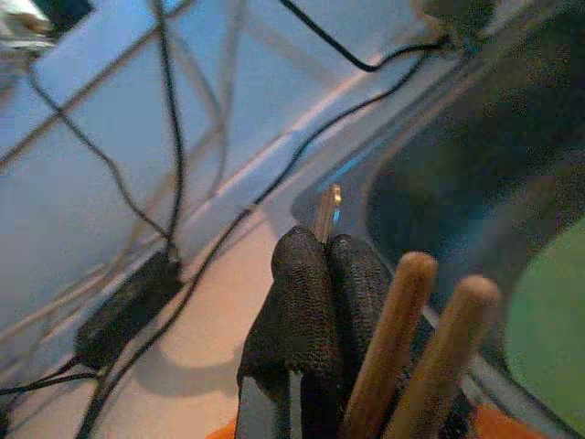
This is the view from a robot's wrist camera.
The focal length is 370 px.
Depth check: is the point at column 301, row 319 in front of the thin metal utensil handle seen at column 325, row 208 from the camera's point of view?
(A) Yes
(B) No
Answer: A
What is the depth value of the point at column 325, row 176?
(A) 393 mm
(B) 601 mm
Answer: A
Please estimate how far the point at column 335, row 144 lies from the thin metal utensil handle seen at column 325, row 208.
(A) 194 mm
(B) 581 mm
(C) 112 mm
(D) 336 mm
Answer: D
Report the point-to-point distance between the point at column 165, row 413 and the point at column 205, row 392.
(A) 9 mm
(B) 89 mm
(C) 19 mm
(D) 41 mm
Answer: D
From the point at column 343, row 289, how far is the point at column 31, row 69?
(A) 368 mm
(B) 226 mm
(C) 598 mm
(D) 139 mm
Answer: A
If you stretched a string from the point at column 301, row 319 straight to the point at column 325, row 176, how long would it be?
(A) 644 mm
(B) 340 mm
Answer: B
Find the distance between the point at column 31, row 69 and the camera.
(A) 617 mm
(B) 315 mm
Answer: B
